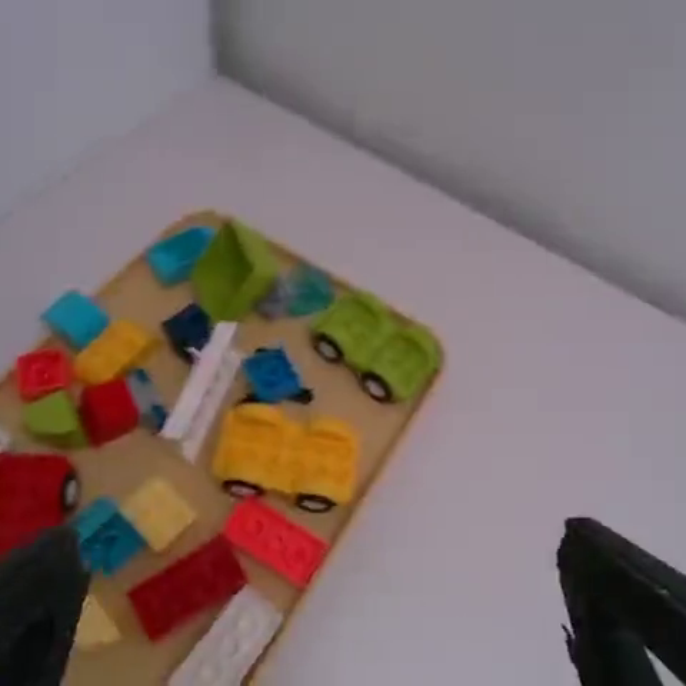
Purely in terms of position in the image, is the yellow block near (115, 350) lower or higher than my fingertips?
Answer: higher
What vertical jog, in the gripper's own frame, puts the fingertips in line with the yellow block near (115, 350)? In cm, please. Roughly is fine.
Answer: down: 11
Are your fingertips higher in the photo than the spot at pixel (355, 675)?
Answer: yes
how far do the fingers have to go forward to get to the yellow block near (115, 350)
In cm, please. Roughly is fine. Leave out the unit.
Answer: 30
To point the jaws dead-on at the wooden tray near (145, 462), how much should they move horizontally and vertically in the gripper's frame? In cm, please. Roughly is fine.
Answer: left: 12 and down: 17
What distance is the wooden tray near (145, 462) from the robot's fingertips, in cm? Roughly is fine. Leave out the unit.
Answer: 32
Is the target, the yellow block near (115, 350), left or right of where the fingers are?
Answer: left
